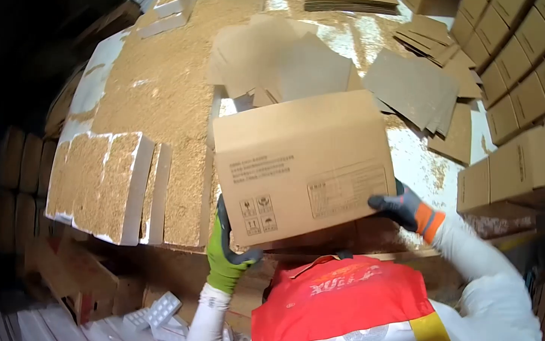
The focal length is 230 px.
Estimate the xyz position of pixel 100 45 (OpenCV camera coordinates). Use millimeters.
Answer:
(-1258, -926, 1153)

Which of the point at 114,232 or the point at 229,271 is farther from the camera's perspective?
the point at 114,232

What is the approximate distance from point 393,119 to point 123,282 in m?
1.73

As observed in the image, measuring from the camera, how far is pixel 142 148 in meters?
0.54

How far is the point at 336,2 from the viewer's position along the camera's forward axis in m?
0.81

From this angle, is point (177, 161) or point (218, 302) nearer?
point (218, 302)

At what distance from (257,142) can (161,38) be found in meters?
0.89

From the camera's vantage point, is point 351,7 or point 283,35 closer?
point 283,35

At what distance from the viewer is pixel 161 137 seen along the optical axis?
69.3 centimetres

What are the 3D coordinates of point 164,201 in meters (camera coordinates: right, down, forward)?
(-0.315, 0.088, 0.616)

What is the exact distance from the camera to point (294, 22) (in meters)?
0.67

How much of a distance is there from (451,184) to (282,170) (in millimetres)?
608

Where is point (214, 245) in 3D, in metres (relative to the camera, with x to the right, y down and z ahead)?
(-0.102, 0.130, 0.381)

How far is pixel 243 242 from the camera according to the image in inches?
14.91

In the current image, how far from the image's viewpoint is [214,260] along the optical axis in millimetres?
384

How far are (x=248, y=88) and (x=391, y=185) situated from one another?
0.50 metres

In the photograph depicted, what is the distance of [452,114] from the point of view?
1.951 ft

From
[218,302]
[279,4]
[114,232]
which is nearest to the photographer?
[218,302]

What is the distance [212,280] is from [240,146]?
0.830 ft

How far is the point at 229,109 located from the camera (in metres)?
0.76

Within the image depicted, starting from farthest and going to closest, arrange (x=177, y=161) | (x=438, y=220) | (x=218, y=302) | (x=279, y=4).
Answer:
(x=279, y=4) > (x=177, y=161) > (x=218, y=302) > (x=438, y=220)

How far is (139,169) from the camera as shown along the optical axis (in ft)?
1.77

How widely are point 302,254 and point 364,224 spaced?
0.18m
